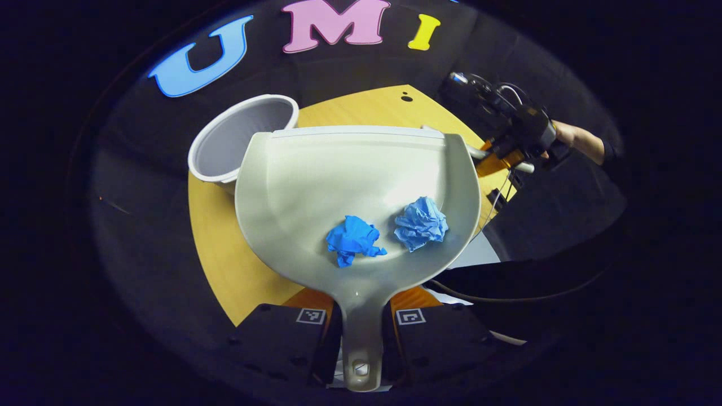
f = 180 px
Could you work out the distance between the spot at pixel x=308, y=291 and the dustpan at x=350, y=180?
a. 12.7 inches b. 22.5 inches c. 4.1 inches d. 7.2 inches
c
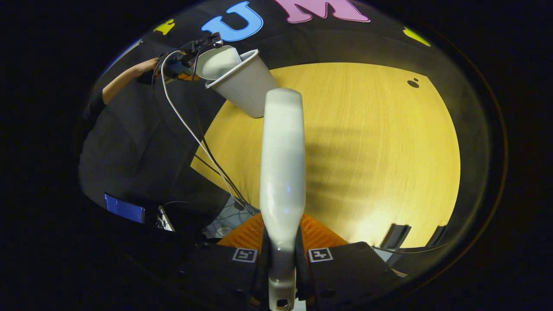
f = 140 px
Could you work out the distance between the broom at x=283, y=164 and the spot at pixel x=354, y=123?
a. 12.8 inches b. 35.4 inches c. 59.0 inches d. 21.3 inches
a
